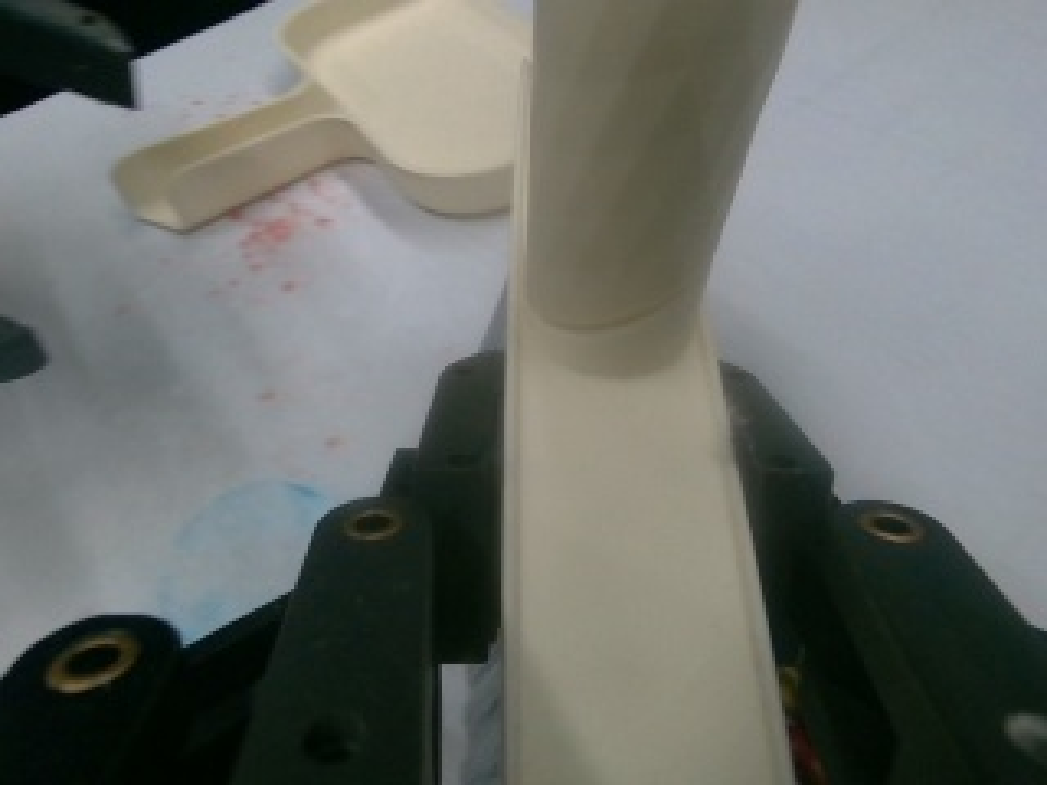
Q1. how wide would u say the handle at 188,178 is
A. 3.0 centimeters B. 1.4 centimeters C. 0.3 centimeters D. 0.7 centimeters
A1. A

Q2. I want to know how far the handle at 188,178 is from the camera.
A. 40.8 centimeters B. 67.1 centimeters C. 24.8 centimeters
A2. C

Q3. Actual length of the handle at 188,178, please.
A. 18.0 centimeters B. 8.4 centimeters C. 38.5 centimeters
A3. B

